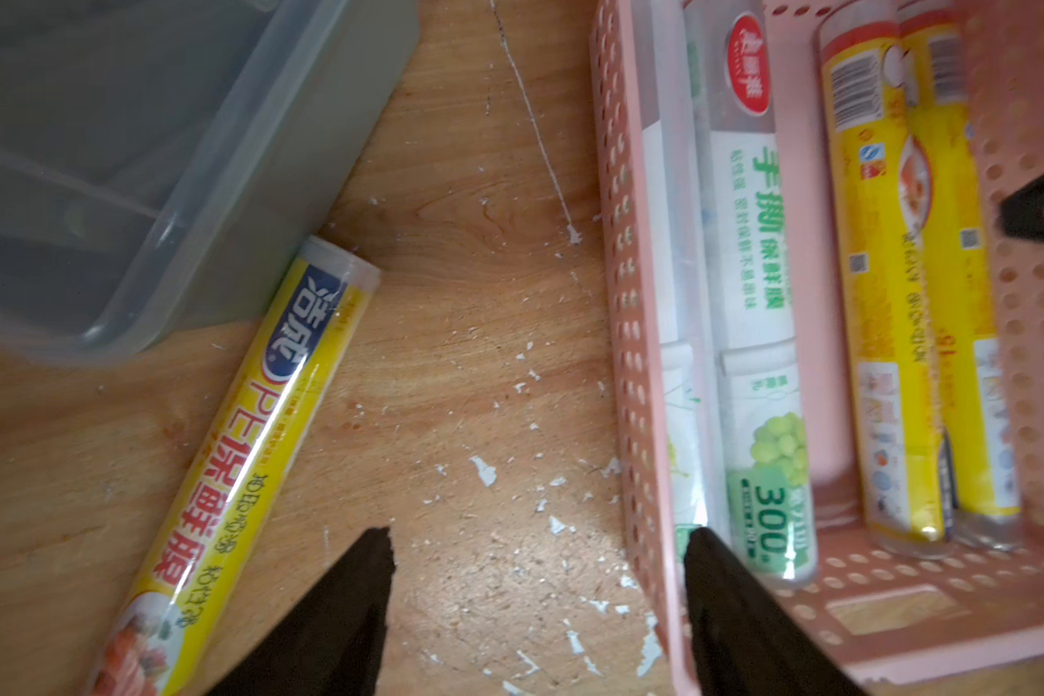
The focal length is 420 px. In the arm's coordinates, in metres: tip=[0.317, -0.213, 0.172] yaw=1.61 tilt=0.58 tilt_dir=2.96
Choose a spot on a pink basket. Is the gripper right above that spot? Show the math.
Pink basket: pixel (1023, 97)
Where the gripper would land: (490, 431)
Offset right in the image: about 0.297 m
Offset up in the image: about 0.176 m
Image right, in the arm's axes = (cos(yaw), sin(yaw)) = (cos(1.61), sin(1.61)) = (-0.039, 0.999)
Image up, in the arm's axes = (-sin(yaw), cos(yaw)) = (-0.999, -0.039)
Move = offset right * image right + offset up * image up = 0.297 * (-0.039, 0.999) + 0.176 * (-0.999, -0.039) = (-0.187, 0.290) m
Target = tip + move = (0.317, -0.213) + (-0.187, 0.290) = (0.130, 0.077) m
Length of the move = sqrt((-0.187)^2 + 0.290^2) = 0.345 m
Lined up (within 0.02 m)? 0.345 >= 0.02, so no
